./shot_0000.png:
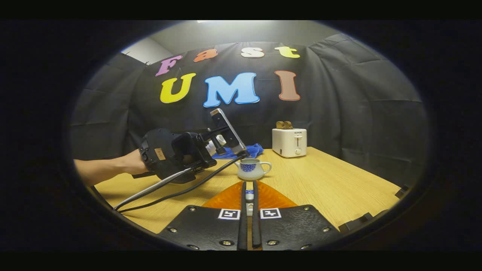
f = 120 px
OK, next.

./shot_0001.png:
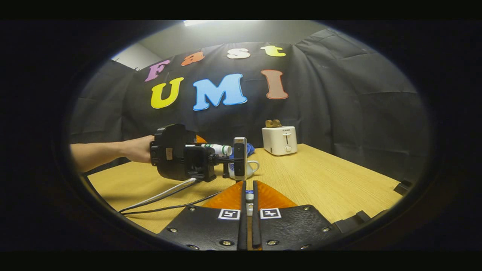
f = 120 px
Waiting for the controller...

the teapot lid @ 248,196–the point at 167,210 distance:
7.5 inches
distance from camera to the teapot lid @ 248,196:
4.3 inches
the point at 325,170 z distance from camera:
11.2 inches
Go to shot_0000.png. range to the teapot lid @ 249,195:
4.3 inches
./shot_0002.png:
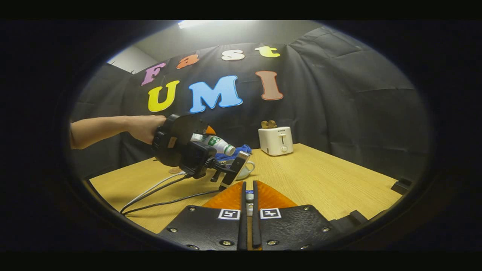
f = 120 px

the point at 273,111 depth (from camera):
28.8 inches
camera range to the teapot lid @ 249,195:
4.3 inches
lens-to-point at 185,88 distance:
28.5 inches
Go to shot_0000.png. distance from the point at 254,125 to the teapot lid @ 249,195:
25.8 inches
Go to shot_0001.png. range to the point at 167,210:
7.2 inches
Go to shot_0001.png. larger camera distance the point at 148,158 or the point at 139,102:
the point at 139,102
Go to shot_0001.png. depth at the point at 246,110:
28.1 inches
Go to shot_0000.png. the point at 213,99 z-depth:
28.1 inches
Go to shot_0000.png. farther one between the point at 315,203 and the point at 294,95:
the point at 294,95
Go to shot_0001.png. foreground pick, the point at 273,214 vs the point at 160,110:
the point at 273,214
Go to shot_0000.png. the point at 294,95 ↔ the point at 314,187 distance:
25.9 inches
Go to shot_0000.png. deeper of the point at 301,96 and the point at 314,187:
the point at 301,96
